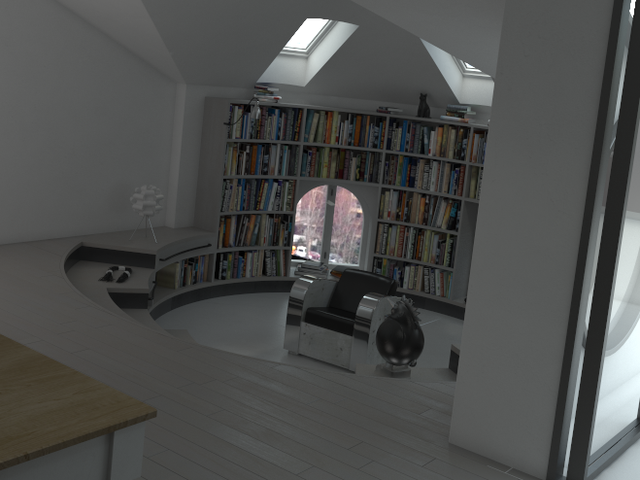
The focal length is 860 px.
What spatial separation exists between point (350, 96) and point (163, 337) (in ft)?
15.6

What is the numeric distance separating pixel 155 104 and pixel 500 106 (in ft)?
16.6

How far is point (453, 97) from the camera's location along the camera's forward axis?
29.9ft

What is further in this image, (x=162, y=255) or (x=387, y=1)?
(x=162, y=255)

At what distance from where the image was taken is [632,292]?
22564 millimetres

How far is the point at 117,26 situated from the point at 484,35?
373cm

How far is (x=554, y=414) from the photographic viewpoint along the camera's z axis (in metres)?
4.08

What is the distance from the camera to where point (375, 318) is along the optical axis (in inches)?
281

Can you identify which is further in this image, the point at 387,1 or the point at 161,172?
the point at 161,172

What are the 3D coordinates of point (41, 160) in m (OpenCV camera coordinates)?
(-2.46, -0.70, 7.54)

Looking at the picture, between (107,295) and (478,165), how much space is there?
4067mm

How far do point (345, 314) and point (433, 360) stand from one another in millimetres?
978

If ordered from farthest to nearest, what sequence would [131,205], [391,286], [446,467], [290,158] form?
1. [290,158]
2. [131,205]
3. [391,286]
4. [446,467]

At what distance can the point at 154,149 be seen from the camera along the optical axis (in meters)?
8.55

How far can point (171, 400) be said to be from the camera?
4580 mm

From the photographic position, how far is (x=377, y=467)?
409cm

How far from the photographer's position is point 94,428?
7.67 feet

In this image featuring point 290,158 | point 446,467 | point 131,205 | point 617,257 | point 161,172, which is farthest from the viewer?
point 290,158

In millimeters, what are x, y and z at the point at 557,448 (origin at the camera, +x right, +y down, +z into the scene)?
(1098, 956, 4076)

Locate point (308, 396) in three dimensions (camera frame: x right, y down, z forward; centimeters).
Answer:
(-6, 86, 483)

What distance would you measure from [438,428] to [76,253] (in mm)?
4269

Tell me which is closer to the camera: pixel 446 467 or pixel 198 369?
pixel 446 467

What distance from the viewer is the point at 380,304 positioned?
7.17 m
